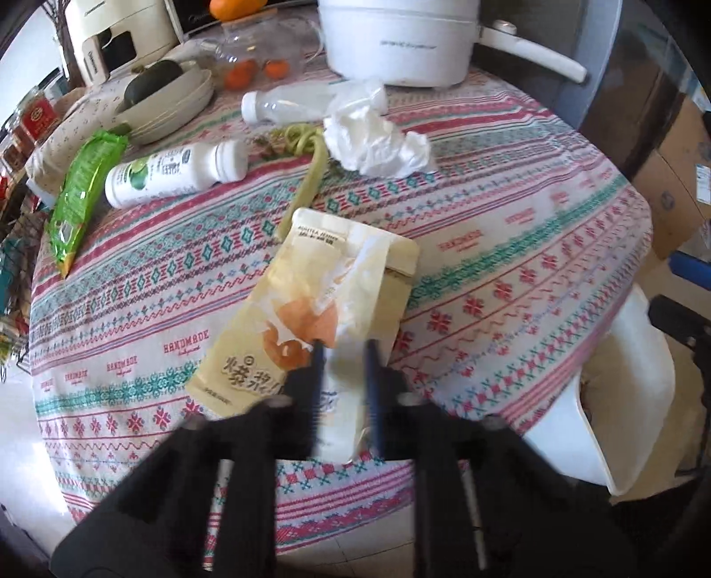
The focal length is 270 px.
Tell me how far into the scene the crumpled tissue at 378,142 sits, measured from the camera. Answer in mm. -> Around 180 millimeters.
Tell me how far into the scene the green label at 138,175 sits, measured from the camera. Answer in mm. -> Around 190 millimeters.
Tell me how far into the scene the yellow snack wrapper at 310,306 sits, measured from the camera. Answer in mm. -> Around 159 millimeters.
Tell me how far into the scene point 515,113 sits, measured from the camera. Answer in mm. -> Around 267 millimeters.
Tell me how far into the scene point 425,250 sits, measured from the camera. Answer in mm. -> Around 185 millimeters.
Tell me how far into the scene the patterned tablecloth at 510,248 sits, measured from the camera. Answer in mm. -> Around 181 millimeters.
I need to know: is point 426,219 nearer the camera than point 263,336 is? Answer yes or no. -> no
